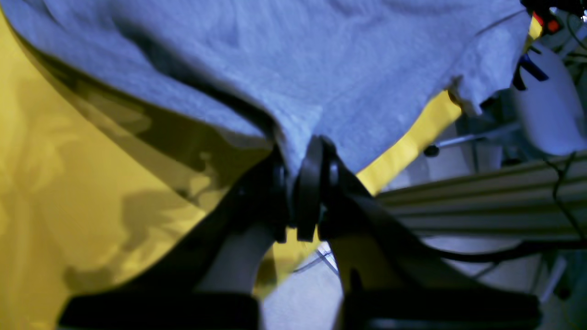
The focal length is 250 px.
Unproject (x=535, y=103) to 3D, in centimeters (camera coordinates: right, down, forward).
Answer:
(95.7, -26.0, 99.1)

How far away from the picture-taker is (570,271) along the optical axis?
5.274ft

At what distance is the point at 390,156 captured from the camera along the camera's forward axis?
295mm

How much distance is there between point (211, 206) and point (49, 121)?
0.447 feet

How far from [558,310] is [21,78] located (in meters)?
2.501

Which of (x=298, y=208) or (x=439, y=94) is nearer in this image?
(x=298, y=208)

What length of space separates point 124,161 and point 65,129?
0.049 meters

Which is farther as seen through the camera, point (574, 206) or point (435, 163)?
point (435, 163)

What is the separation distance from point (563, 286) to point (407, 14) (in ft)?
7.371

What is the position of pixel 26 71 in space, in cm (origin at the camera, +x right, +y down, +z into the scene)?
(-21.0, -7.5, 18.8)

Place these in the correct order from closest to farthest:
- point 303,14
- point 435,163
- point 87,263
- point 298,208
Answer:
point 298,208
point 87,263
point 303,14
point 435,163

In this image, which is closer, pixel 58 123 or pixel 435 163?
pixel 58 123

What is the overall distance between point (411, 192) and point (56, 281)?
0.435 m

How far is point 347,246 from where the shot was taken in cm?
8.4

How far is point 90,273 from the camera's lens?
0.177 metres

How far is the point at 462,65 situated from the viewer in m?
0.325

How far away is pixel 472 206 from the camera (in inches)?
11.67

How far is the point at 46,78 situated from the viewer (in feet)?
0.623

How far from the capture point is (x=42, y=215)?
175 mm

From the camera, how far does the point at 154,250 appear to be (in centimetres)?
19.2

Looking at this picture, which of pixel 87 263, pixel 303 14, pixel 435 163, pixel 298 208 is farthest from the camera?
pixel 435 163

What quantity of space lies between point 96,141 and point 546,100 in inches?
57.46

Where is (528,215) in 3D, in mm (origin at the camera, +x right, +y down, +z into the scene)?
(233, 48, 249)
